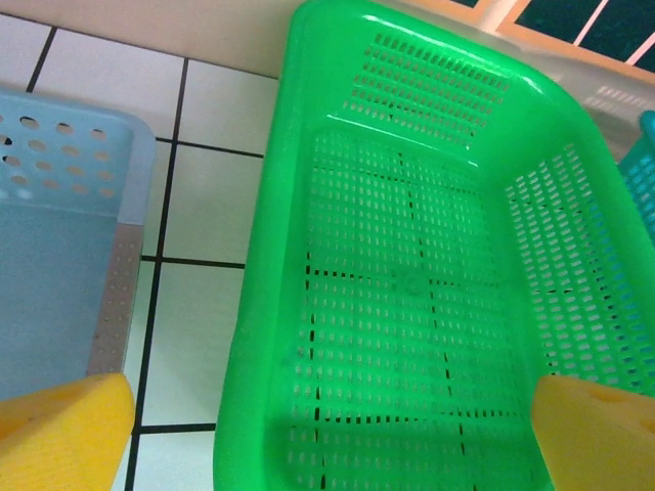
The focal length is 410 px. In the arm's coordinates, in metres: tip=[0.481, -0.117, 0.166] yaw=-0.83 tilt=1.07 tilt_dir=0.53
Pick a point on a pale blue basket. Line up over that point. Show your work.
Pale blue basket: pixel (76, 161)
Spot straight below the gripper: (267, 433)
Error right in the image ≈ -0.107 m
Error up in the image ≈ 0.135 m
Image right, in the arm's axes = (cos(yaw), sin(yaw)) = (cos(-0.83), sin(-0.83)) = (0.675, -0.738)
Image up, in the arm's axes = (-sin(yaw), cos(yaw)) = (0.738, 0.675)
Move = error right · image right + error up · image up = -0.107 · (0.675, -0.738) + 0.135 · (0.738, 0.675) = (0.027, 0.170) m
New position = tip + move = (0.481, -0.117) + (0.027, 0.170) = (0.508, 0.053) m
Distance to move = √(0.027² + 0.170²) = 0.172 m
Lined up before moving (within 0.02 m)? 0.172 ≥ 0.02, so no
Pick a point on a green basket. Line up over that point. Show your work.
Green basket: pixel (451, 253)
Spot straight below the gripper: (267, 433)
Error right in the image ≈ 0.164 m
Error up in the image ≈ 0.157 m
Image right, in the arm's axes = (cos(yaw), sin(yaw)) = (cos(-0.83), sin(-0.83)) = (0.675, -0.738)
Image up, in the arm's axes = (-sin(yaw), cos(yaw)) = (0.738, 0.675)
Move = error right · image right + error up · image up = 0.164 · (0.675, -0.738) + 0.157 · (0.738, 0.675) = (0.227, -0.015) m
New position = tip + move = (0.481, -0.117) + (0.227, -0.015) = (0.708, -0.132) m
Distance to move = √(0.227² + (-0.015)²) = 0.227 m
Lined up before moving (within 0.02 m)? 0.227 ≥ 0.02, so no
